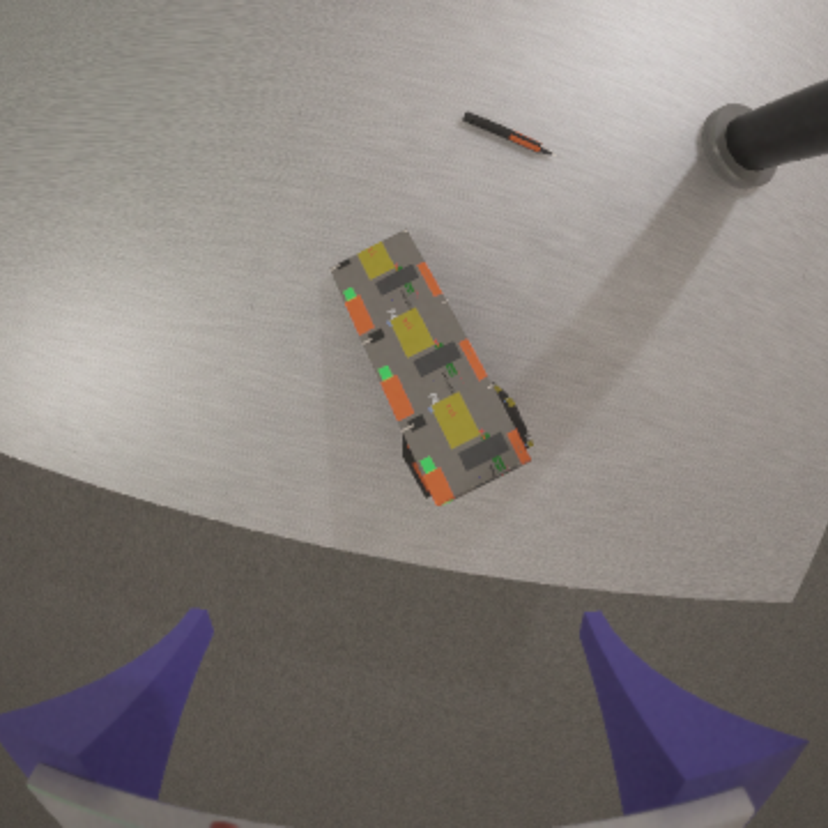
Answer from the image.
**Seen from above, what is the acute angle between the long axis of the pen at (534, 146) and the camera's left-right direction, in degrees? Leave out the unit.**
21

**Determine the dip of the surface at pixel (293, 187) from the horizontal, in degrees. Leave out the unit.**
0

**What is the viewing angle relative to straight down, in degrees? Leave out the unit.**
13

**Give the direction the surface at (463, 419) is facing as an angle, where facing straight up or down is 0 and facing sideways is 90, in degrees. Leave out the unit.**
30

